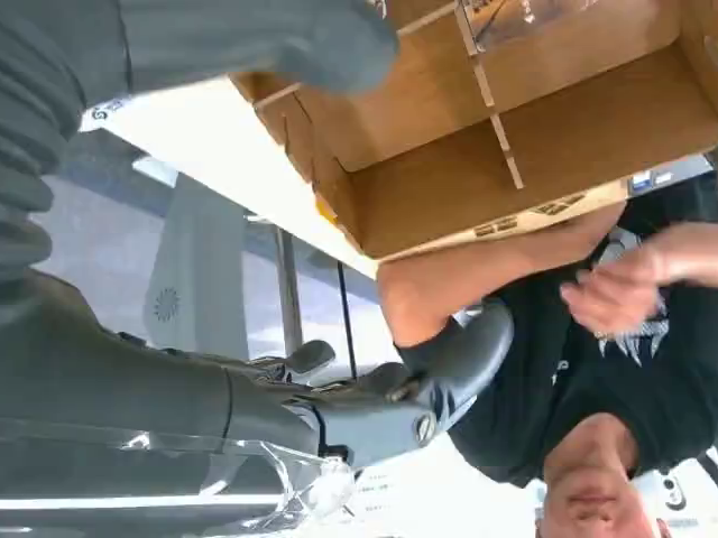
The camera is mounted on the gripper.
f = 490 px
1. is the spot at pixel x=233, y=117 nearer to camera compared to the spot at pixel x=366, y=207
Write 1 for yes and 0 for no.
0
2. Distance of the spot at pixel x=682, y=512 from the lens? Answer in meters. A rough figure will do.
1.44 meters
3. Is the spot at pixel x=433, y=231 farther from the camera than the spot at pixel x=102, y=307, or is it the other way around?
the spot at pixel x=102, y=307
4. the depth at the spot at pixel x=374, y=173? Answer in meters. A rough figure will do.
0.30 meters
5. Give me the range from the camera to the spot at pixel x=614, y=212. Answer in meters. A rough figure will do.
0.63 meters
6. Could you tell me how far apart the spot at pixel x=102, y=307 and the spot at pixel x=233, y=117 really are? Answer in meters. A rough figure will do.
2.58 meters
